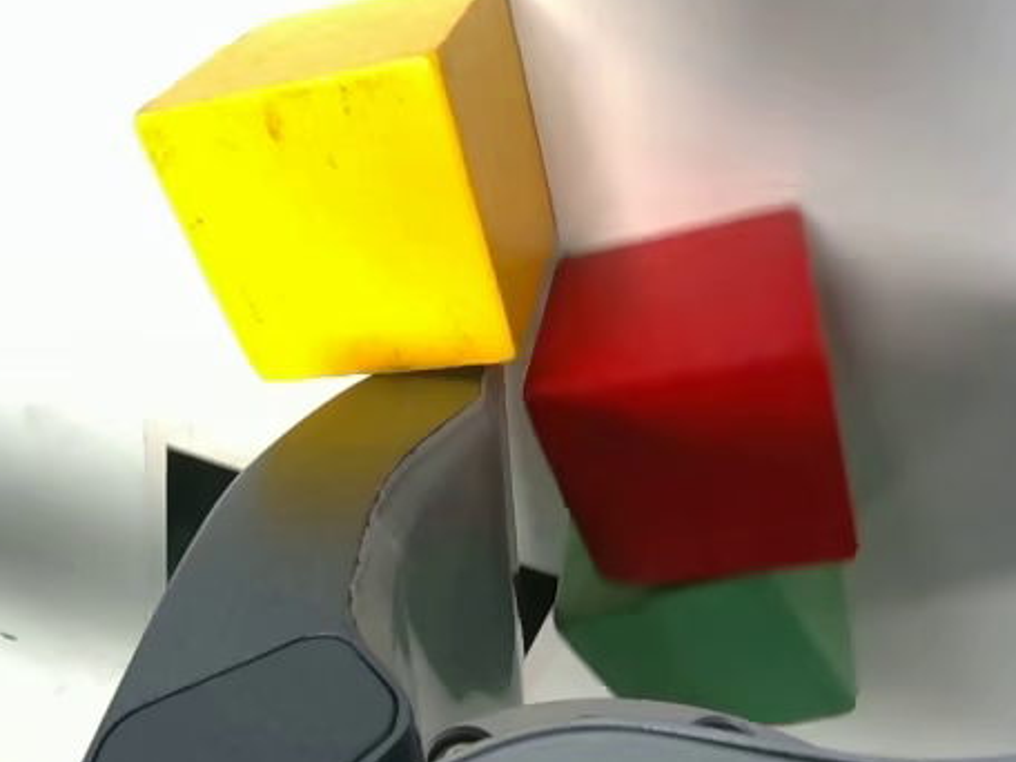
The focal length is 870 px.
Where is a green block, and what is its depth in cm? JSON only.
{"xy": [734, 633], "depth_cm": 14.0}
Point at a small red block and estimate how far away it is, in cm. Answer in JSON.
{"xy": [698, 397], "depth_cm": 11.4}
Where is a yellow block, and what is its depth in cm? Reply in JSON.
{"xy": [348, 177], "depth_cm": 10.0}
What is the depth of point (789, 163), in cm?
13.1
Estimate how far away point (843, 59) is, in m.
0.120
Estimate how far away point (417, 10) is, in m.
0.109
